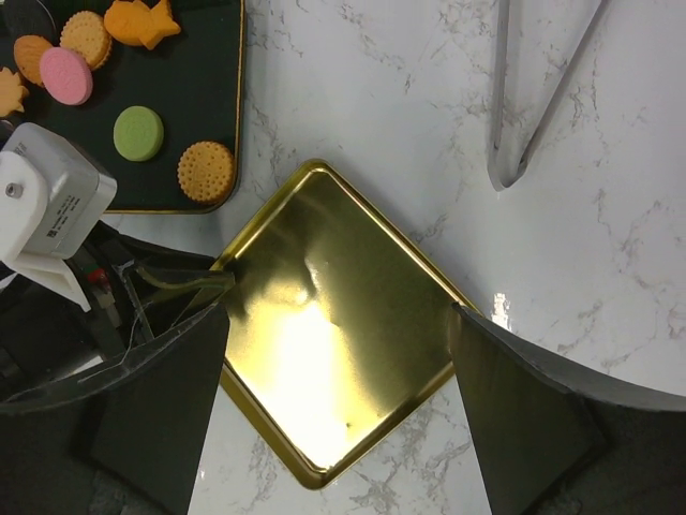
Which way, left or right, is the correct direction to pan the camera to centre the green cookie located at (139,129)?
left
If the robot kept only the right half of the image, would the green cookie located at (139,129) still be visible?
no
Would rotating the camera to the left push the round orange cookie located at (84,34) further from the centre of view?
no
